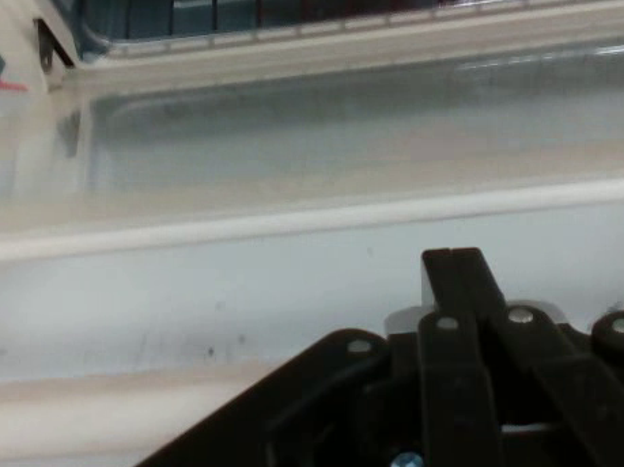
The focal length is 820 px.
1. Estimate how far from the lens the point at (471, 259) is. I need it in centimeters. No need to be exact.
18 cm
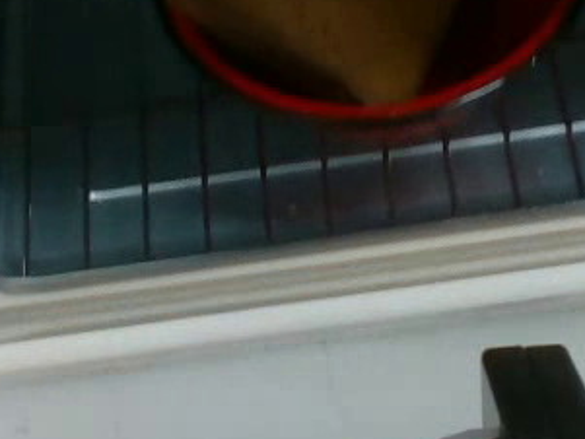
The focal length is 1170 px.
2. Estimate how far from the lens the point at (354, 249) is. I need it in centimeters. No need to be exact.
42 cm
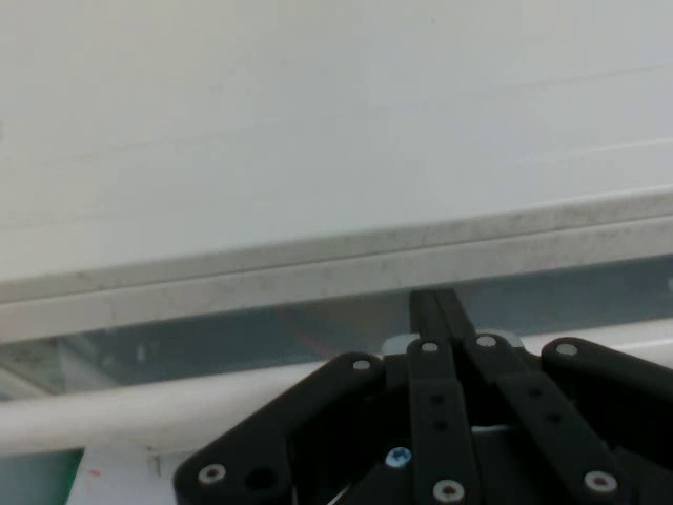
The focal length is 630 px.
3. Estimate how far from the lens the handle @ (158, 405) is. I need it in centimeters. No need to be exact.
22 cm
